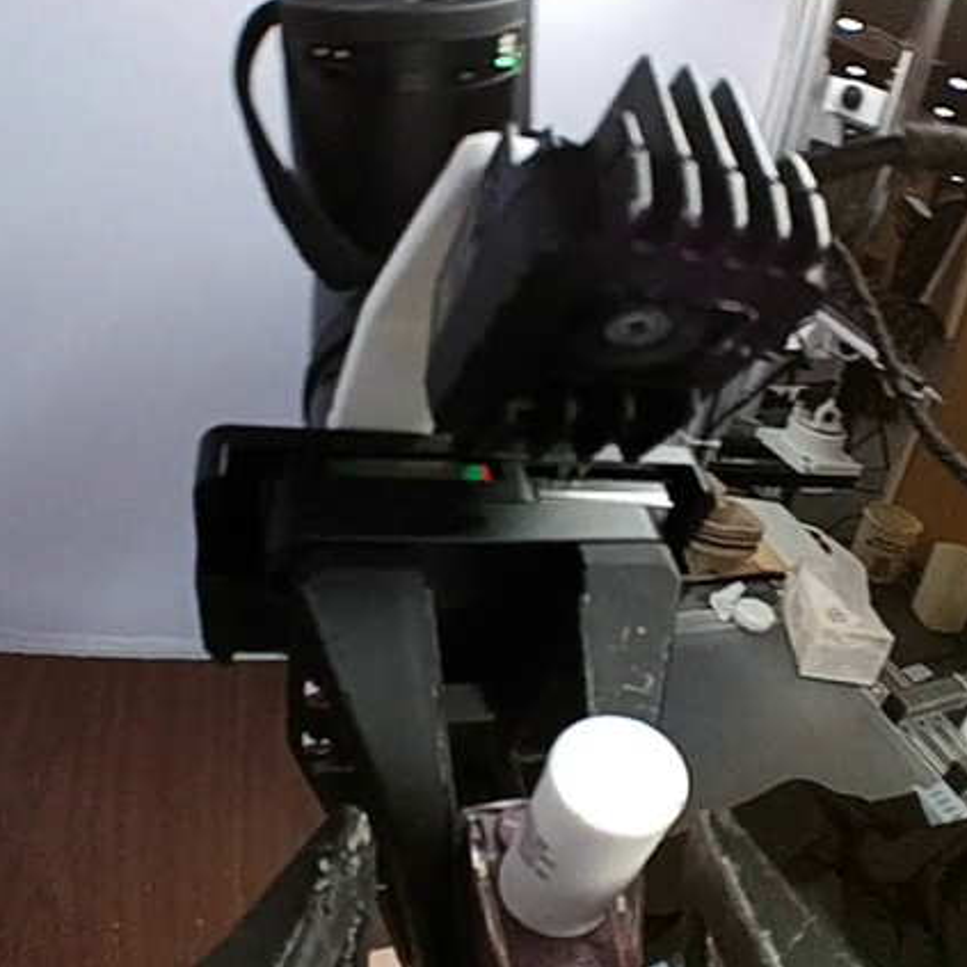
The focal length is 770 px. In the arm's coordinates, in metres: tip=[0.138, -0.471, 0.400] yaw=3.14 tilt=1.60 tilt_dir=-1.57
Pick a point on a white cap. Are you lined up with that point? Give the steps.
White cap: at (611, 792)
Spot straight below the gripper: (531, 848)
Error right in the picture ~ 0.004 m
Error up in the picture ~ -0.010 m, after correcting for the viewing angle (in raw pixels, the point is above the landing spot)
Picture right, in the arm's axes = (cos(yaw), sin(yaw)) = (cos(3.14), sin(3.14)) = (-1.000, 0.002)
Picture up, in the arm's axes = (-sin(yaw), cos(yaw)) = (-0.002, -1.000)
Move = error right * picture right + error up * picture up = 0.004 * (-1.000, 0.002) + (-0.010) * (-0.002, -1.000) = (-0.004, 0.010) m
Target = tip + move = (0.138, -0.471) + (-0.004, 0.010) = (0.134, -0.461) m
Length of the move = sqrt((-0.004)**2 + 0.010**2) = 0.011 m
Lined up (within 0.02 m)? 0.011 < 0.02, so yes
